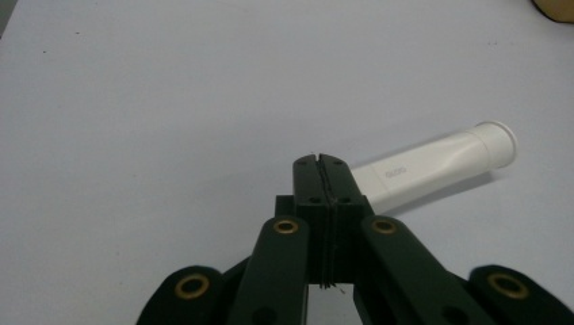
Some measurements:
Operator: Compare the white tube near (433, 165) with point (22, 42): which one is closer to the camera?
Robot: white tube near (433, 165)
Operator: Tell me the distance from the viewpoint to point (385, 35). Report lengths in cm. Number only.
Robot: 24.6
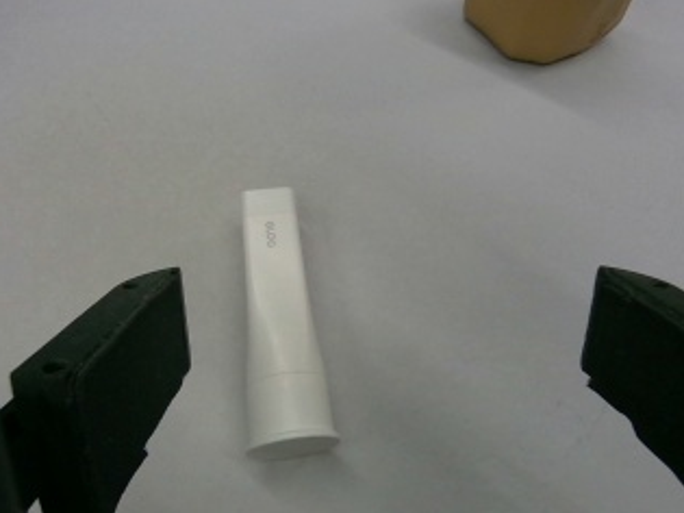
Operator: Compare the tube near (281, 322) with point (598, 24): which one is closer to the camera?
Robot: tube near (281, 322)
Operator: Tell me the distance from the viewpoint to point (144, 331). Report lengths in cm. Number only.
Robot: 7.9
